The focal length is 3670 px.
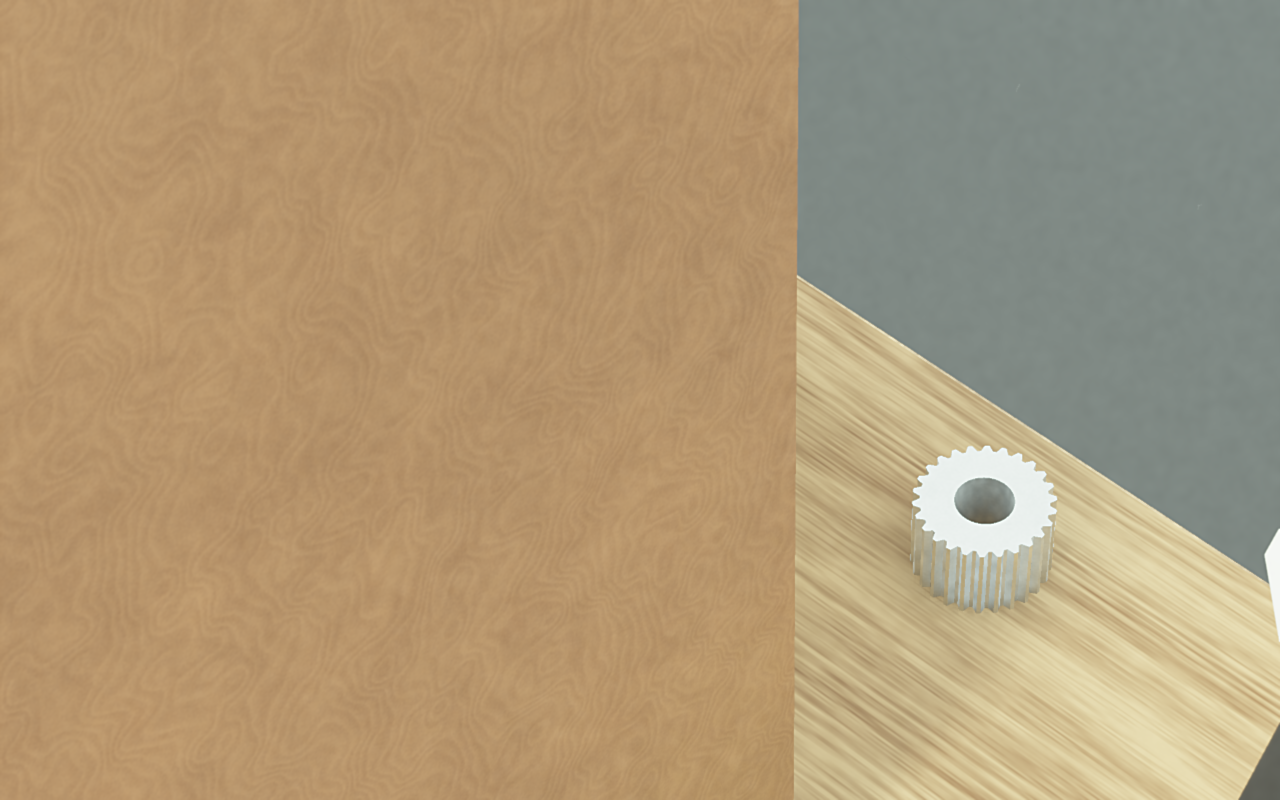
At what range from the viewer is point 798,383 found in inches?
35.73

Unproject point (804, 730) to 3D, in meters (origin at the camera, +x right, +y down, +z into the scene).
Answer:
(0.038, 0.076, 0.839)

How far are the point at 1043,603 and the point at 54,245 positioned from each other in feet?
1.38

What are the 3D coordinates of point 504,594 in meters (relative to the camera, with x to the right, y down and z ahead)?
(-0.023, 0.033, 0.630)

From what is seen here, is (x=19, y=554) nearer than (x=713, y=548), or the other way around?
(x=19, y=554)

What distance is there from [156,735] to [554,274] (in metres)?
0.10

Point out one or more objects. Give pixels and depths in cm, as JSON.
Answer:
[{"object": "gear", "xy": [982, 529], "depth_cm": 84.8}]

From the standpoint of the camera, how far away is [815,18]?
74.46 inches

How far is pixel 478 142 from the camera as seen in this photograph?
21.67 inches

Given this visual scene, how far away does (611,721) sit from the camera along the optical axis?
2.258ft

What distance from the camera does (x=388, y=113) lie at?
528 millimetres

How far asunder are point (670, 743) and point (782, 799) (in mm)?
65

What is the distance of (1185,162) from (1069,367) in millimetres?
150

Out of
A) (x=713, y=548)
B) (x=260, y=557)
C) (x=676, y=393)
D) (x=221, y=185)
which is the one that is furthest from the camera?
(x=713, y=548)

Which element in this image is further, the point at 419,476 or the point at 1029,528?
the point at 1029,528

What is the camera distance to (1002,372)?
5.672ft

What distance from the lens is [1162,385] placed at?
1.72 m

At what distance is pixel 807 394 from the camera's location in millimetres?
905
